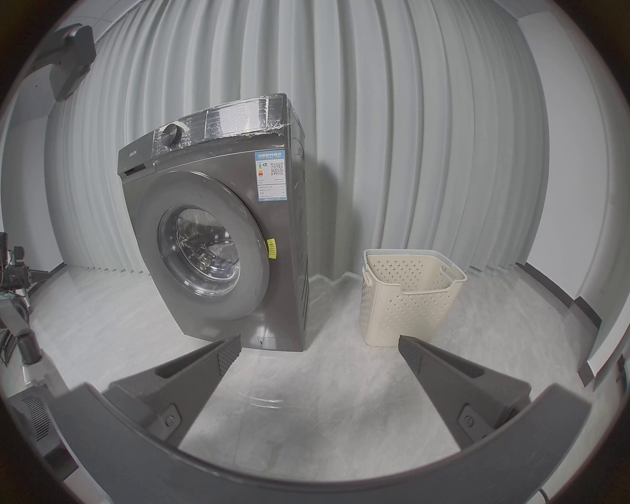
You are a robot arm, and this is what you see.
<question>Tell me which of the surface at (453, 174) and the surface at (178, 262) sits nearer to the lens.</question>
<answer>The surface at (178, 262) is nearer the lens.</answer>
<question>Find the distance between the surface at (286, 245) and the camera. (in inches)</question>
<answer>Close to 16.8 inches.</answer>
<question>Tell me the distance between the camera and the surface at (357, 162). (in inches)</question>
<answer>Estimated at 33.8 inches.</answer>
<question>Which is nearer to the camera, would you say: the surface at (381, 209) or the surface at (250, 135)?</question>
<answer>The surface at (250, 135), I think.</answer>
<question>How far does the camera sit from the surface at (316, 301) (inches)?</question>
<answer>37.1 inches or so.</answer>
<question>The surface at (178, 262) to the surface at (286, 245), how far (inches)?</question>
<answer>That's roughly 16.8 inches.</answer>
